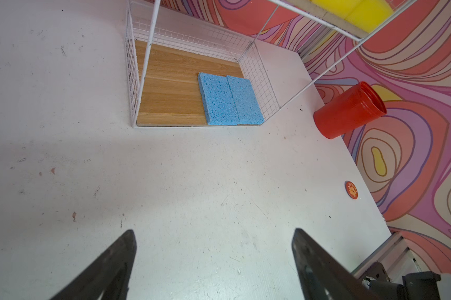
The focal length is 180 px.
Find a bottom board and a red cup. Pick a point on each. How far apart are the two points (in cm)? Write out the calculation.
Bottom board: pixel (171, 100), depth ≈ 35.0 cm
Red cup: pixel (358, 106), depth ≈ 49.4 cm
Difference across the image ≈ 49.0 cm
Depth difference = 49.4 - 35.0 = 14.4 cm
Total distance = √(difference across the image² + depth difference²) = √(49.0² + 14.4²) = 51.1 cm
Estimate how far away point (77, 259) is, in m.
0.211
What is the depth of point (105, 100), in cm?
30.2
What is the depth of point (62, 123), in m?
0.260
